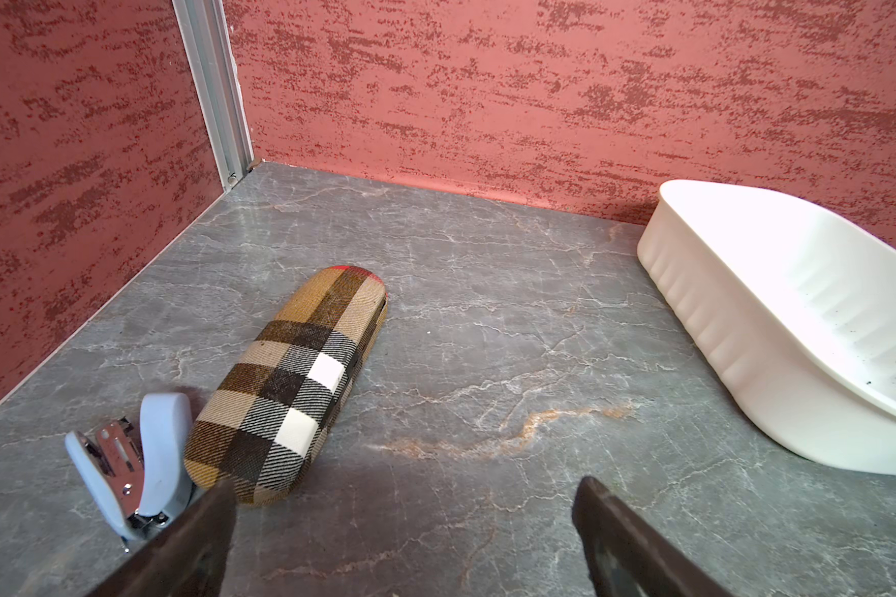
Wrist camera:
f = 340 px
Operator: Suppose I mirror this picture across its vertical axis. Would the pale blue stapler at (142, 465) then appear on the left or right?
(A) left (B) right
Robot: B
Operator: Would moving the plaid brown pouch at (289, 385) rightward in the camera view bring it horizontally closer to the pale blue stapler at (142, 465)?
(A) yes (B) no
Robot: B
